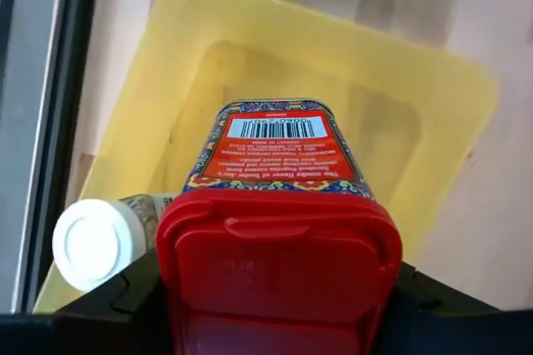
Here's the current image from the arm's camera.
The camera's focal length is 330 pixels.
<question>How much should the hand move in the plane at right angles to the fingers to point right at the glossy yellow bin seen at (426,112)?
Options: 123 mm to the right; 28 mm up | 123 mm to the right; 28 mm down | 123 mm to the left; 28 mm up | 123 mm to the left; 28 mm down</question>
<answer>123 mm to the right; 28 mm up</answer>
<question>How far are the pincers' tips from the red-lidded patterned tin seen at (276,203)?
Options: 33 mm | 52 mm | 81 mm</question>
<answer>52 mm</answer>
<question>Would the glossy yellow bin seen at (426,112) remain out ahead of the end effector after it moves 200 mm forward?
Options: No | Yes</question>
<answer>No</answer>
